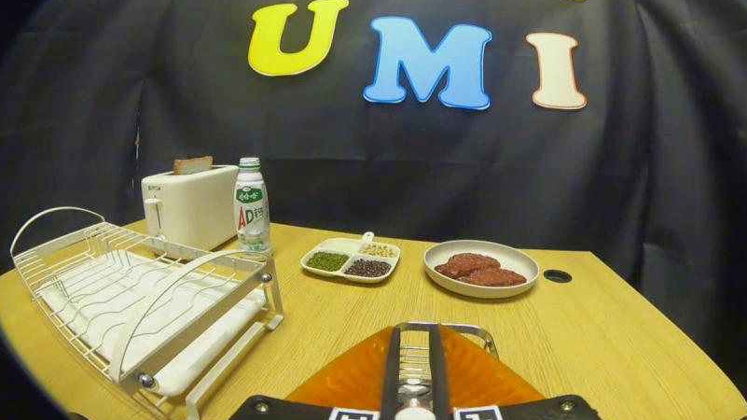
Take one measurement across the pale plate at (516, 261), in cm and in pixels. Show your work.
Actual span ≈ 19.3 cm
Edge pixels: (423, 261), (537, 277)
Apparent span = √((537 − 423)² + (277 − 261)²) = 115 px
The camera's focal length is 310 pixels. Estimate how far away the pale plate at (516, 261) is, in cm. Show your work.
Depth = focal length × actual span / apparent span = 310 × 19.3 / 115 = 52.0 cm
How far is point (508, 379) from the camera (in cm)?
9.1
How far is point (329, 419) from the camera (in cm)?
6.2
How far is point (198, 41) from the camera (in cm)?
61.8
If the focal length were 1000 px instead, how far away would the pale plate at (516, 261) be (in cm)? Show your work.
Depth = focal length × actual span / apparent span = 1000 × 19.3 / 115 = 167.8 cm
